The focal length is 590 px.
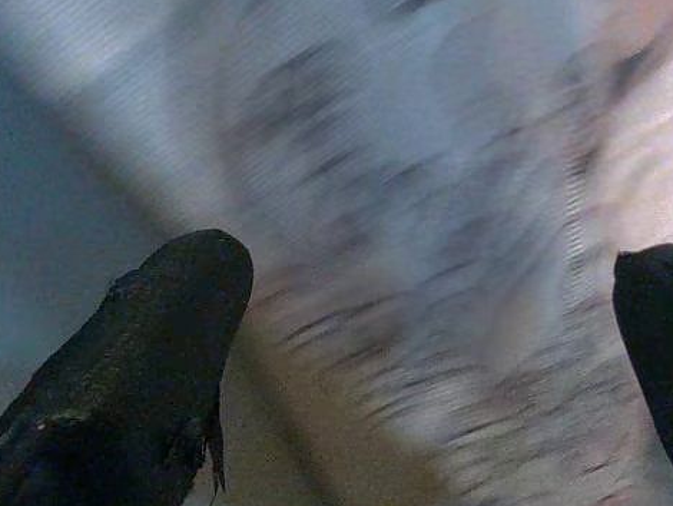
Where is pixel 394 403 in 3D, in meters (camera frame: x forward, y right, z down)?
(0.163, 0.016, 0.041)

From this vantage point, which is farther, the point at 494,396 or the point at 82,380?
the point at 494,396

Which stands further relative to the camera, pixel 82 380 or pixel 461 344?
pixel 461 344

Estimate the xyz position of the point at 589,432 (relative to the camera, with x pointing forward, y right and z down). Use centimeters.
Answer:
(22.6, 9.9, 7.0)

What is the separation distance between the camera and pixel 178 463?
0.08 metres

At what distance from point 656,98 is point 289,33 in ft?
1.25

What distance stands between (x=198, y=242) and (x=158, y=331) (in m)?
0.03

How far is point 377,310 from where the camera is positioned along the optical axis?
5.69 inches

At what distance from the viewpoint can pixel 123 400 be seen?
65 mm

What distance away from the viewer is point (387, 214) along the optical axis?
131 millimetres

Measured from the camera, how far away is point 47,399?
0.06 metres

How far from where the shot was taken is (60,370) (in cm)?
6.8

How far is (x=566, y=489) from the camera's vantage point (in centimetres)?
22.8

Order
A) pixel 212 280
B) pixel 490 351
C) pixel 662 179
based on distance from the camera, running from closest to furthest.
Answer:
pixel 212 280, pixel 490 351, pixel 662 179

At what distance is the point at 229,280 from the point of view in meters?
0.10

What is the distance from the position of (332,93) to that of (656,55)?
42.0 centimetres

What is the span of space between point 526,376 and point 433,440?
3.7cm

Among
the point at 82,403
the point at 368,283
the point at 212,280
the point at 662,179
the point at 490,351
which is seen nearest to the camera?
the point at 82,403

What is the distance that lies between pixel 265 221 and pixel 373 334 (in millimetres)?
44

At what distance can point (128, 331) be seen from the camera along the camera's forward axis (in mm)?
71

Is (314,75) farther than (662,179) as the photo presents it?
No

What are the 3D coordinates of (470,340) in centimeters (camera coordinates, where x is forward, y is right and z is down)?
(16.5, 3.8, 2.5)

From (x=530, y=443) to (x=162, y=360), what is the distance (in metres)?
0.17
